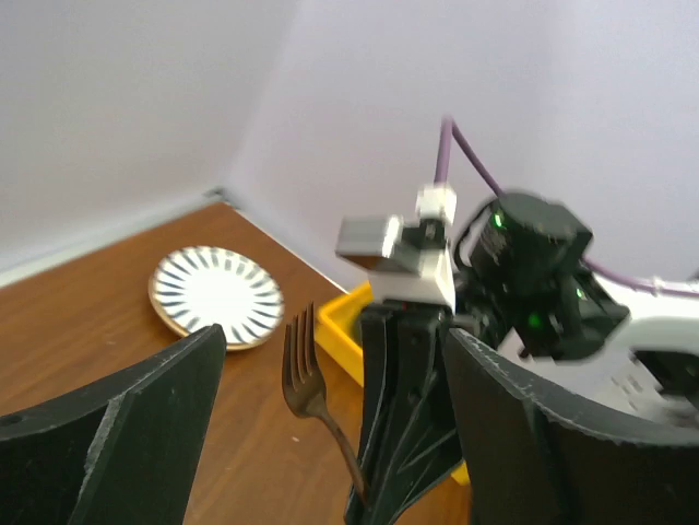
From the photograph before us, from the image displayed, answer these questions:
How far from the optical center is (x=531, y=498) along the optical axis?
79 millimetres

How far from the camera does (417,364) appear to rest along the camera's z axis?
0.241 metres

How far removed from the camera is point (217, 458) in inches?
20.20

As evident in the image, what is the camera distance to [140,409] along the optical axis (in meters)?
0.090

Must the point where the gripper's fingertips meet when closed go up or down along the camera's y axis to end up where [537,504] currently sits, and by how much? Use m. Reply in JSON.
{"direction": "down", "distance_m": 0.019}

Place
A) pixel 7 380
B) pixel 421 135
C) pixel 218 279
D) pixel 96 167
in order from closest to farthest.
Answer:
pixel 7 380 → pixel 96 167 → pixel 218 279 → pixel 421 135

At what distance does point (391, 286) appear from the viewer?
0.269 m

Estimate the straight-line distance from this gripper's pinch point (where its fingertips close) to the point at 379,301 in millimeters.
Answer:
136

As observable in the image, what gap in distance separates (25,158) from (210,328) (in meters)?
0.499

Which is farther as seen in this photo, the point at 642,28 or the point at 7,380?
the point at 642,28

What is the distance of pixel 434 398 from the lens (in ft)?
0.820

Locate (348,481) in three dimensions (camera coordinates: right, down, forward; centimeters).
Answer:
(-1.1, 29.6, 58.1)

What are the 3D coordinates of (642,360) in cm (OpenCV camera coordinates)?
(33.1, 10.9, 48.7)

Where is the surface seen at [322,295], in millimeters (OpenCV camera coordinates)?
(-68, 60, 863)

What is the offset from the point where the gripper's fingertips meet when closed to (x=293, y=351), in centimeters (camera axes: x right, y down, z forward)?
(-2.1, 1.5, 5.0)

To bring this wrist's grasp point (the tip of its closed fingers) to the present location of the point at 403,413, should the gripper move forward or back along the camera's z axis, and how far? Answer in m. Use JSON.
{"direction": "forward", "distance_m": 0.094}

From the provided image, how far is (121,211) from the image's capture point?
0.707 meters

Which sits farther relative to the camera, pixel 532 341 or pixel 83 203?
pixel 83 203

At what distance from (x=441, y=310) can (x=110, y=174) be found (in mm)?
583

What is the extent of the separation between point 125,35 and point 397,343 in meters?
0.495

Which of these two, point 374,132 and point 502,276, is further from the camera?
point 374,132

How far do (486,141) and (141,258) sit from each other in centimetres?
62.0

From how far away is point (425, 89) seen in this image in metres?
0.762

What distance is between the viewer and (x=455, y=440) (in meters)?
0.261

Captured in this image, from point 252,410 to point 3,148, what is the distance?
16.69 inches

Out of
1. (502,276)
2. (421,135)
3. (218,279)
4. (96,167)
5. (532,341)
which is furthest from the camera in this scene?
(421,135)

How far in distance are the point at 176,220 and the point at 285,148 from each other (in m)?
0.271
